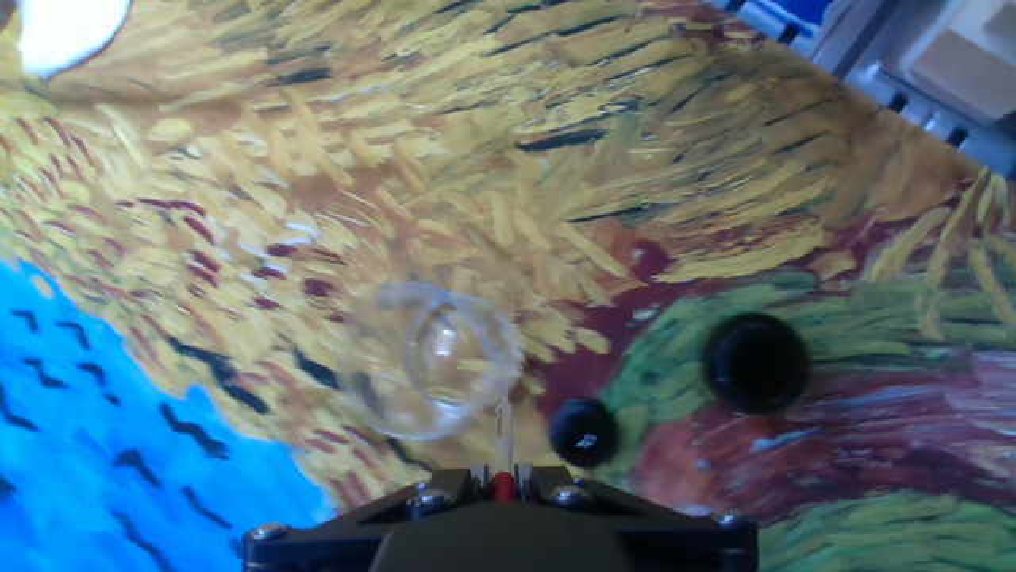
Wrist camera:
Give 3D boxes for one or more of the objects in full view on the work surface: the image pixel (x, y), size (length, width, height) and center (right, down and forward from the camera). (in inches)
black round cap: [583, 432], [1.7, 1.6, 0.8], [2.0, 3.7, 18.3] in

